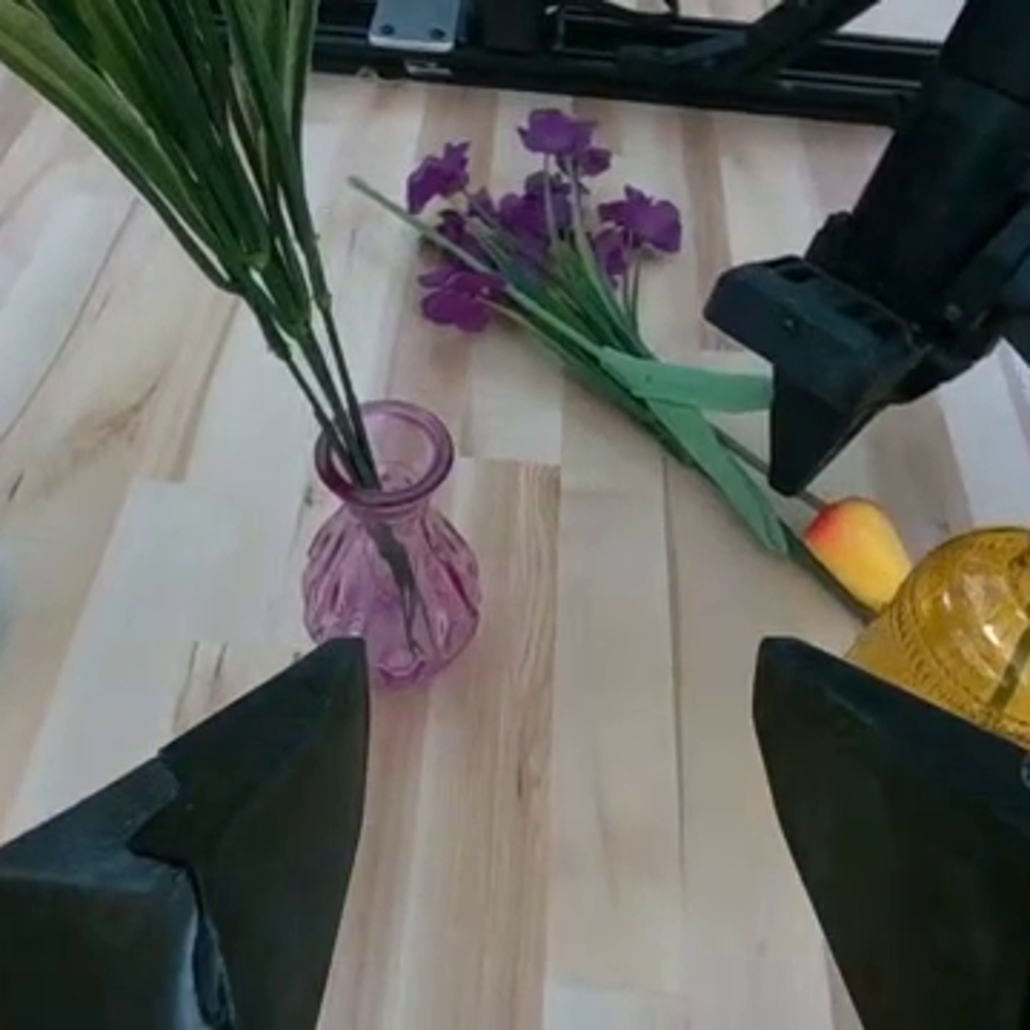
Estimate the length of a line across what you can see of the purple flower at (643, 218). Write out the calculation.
Real size ≈ 4.1 cm
Edges: (607, 204), (678, 233)
Size in pixels = √((678 − 607)² + (233 − 204)²) = 77 px
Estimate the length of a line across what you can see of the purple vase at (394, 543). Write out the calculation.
Real size ≈ 5.1 cm
Edges: (313, 543), (467, 543)
Size in pixels = 467 − 313 = 154 px
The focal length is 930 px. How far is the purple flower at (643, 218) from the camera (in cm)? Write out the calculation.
Depth = focal length × real size ÷ size in pixels = 930 × 4.1 ÷ 77 = 49.5 cm
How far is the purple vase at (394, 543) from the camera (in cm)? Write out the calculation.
Depth = focal length × real size ÷ size in pixels = 930 × 5.1 ÷ 154 = 30.8 cm
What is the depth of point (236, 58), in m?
0.177
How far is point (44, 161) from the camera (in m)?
0.500
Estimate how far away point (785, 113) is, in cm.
57.1
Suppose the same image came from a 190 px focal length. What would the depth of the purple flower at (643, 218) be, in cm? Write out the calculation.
Depth = focal length × real size ÷ size in pixels = 190 × 4.1 ÷ 77 = 10.1 cm
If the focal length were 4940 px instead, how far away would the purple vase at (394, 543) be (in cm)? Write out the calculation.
Depth = focal length × real size ÷ size in pixels = 4940 × 5.1 ÷ 154 = 163.6 cm
